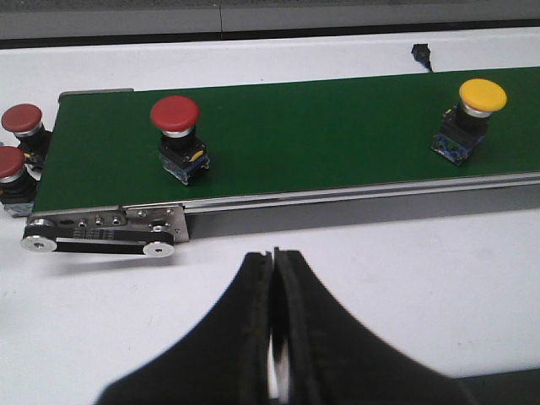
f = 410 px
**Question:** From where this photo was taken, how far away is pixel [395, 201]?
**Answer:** 456 millimeters.

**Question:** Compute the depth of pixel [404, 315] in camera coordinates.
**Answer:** 381 millimeters.

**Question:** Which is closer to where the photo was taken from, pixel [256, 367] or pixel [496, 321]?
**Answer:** Pixel [256, 367].

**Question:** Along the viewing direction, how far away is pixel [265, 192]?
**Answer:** 376 millimeters.

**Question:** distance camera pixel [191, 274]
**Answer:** 400 millimeters.

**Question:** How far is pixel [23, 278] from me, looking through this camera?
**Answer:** 393 millimeters.

